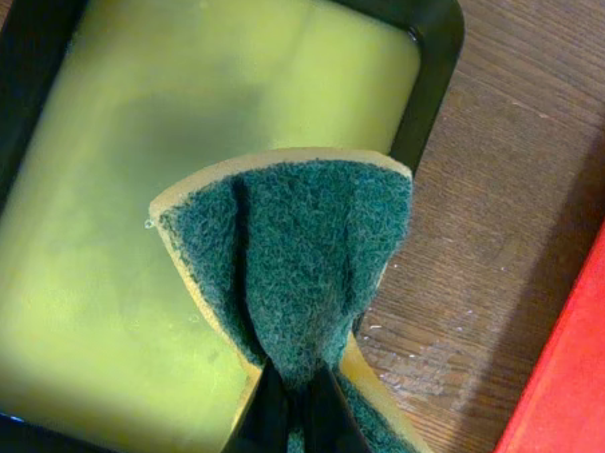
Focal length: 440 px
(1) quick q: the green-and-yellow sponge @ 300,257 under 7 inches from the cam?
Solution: yes
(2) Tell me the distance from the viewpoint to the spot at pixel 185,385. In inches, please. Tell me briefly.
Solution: It's about 8.7 inches away.
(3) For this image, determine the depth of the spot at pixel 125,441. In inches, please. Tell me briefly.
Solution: About 8.6 inches.
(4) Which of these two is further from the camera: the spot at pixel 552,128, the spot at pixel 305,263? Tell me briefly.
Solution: My answer is the spot at pixel 552,128.
